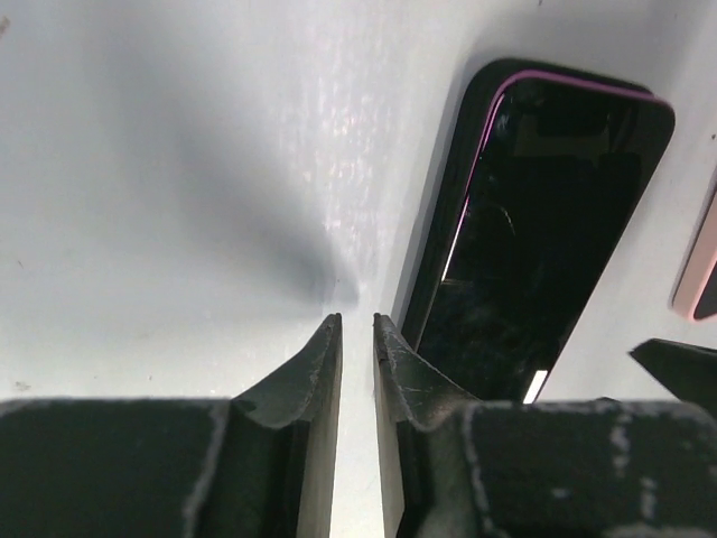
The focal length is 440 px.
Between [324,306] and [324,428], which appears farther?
[324,306]

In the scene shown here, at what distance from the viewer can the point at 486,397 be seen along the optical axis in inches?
7.54

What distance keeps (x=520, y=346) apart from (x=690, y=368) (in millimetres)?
67

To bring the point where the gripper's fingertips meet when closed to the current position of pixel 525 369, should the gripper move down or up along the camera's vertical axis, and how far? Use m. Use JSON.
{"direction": "down", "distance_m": 0.028}

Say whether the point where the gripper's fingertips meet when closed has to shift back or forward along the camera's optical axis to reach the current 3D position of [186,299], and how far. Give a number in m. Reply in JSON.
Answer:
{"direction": "back", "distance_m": 0.020}

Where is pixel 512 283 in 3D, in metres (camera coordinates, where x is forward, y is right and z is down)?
(0.161, 0.058, 0.006)

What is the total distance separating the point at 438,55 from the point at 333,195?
0.049 m

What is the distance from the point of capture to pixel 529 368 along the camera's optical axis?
7.55 inches

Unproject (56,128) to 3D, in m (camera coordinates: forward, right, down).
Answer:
(0.097, -0.068, -0.031)

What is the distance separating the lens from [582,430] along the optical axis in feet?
0.101

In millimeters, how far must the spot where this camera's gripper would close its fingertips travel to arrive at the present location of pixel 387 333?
30

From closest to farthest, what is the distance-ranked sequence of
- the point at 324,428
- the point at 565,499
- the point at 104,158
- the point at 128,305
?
the point at 565,499 < the point at 324,428 < the point at 104,158 < the point at 128,305

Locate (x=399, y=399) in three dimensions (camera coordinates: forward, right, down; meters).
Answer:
(0.077, 0.007, 0.024)

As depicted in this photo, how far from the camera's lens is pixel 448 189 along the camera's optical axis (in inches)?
5.38

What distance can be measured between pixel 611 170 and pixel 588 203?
1.3cm

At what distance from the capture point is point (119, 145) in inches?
4.06

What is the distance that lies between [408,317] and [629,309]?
13.3 centimetres

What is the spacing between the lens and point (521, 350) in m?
0.183

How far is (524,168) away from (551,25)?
0.042m

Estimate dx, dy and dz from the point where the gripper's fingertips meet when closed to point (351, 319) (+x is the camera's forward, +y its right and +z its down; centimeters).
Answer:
(0.6, -0.1, 0.2)

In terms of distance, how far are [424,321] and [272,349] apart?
0.180 feet

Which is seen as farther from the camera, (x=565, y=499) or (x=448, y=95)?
(x=448, y=95)

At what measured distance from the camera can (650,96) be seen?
13.8 centimetres

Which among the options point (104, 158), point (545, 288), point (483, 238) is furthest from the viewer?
point (545, 288)

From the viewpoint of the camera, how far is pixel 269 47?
10.4 centimetres

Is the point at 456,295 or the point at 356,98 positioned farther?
the point at 456,295

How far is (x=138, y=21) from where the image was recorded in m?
0.093
